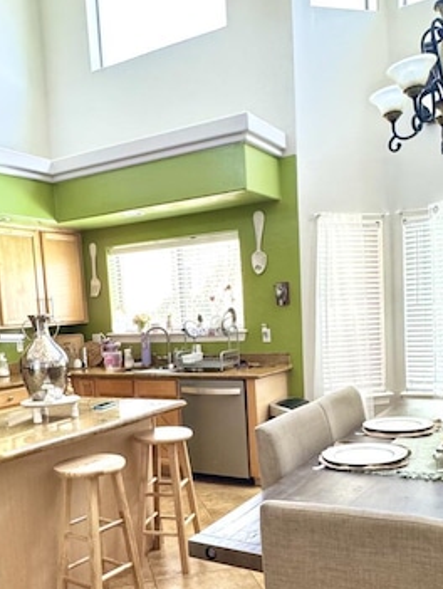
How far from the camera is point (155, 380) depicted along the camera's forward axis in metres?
4.85

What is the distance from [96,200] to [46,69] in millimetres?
1824

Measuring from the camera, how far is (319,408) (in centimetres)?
250

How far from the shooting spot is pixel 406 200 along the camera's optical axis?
5054 millimetres

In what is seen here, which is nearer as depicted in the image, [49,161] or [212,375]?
[212,375]

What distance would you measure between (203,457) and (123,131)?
3.15m

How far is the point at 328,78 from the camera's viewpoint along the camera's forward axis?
5.04 m

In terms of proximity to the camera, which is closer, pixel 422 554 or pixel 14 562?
pixel 422 554

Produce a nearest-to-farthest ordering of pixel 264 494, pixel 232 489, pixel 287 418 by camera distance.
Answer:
1. pixel 264 494
2. pixel 287 418
3. pixel 232 489

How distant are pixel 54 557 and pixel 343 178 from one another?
147 inches

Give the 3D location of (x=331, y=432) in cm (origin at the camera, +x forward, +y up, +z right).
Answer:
(250, -63, 49)

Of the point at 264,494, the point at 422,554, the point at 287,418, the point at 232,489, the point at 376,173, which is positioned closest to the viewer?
the point at 422,554

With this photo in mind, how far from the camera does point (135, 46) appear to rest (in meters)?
5.88

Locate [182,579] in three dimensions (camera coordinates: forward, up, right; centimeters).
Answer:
(294, -157, -21)

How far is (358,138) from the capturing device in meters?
5.11

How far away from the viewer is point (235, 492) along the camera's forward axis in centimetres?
428

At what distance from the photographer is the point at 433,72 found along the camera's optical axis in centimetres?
279

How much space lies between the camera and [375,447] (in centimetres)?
220

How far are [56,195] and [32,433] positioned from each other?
3.45m

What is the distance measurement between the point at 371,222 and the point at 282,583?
165 inches

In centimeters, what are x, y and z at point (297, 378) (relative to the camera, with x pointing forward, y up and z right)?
(483, -75, 64)

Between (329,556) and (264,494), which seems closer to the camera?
(329,556)

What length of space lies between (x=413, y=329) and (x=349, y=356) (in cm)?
60
